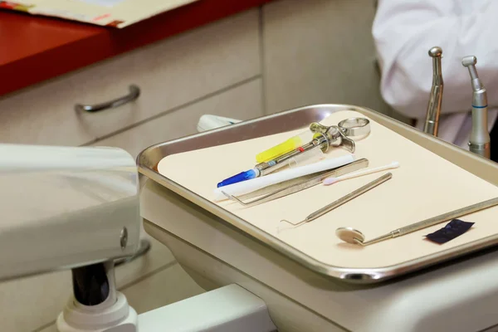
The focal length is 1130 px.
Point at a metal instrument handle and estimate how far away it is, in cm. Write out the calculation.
Location: (435, 94)
Edges: (432, 134), (437, 46)
Apparent size = √((437 − 432)² + (134 − 46)²) = 88 px
Physical size ≈ 10.9 cm
Distance = focal length × physical size ÷ apparent size = 1130 × 10.9 ÷ 88 = 140.0 cm
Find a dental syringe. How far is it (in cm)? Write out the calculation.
Location: (275, 166)
Edges: (217, 183), (322, 152)
Apparent size = √((322 − 217)² + (183 − 152)²) = 109 px
Physical size ≈ 11.8 cm
Distance = focal length × physical size ÷ apparent size = 1130 × 11.8 ÷ 109 = 122.3 cm
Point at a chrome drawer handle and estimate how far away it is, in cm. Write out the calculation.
Location: (111, 103)
Edges: (77, 111), (139, 92)
Apparent size = √((139 − 77)² + (111 − 92)²) = 65 px
Physical size ≈ 10.0 cm
Distance = focal length × physical size ÷ apparent size = 1130 × 10.0 ÷ 65 = 173.8 cm
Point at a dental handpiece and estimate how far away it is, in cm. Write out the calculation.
Location: (478, 112)
Edges: (472, 56), (483, 156)
Apparent size = √((483 − 472)² + (156 − 56)²) = 101 px
Physical size ≈ 12.0 cm
Distance = focal length × physical size ÷ apparent size = 1130 × 12.0 ÷ 101 = 134.3 cm
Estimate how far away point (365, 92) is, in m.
2.275
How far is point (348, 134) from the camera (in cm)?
126.3
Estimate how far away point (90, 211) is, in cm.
97.3
